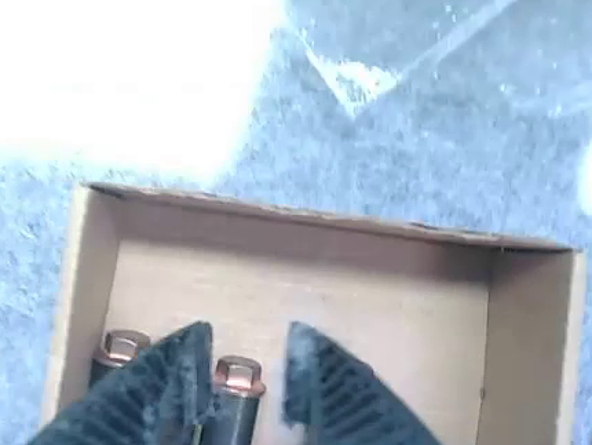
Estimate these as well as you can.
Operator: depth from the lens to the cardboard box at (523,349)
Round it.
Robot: 21 cm.
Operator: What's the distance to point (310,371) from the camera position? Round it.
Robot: 11 cm.
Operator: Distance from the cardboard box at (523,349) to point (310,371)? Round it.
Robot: 12 cm.
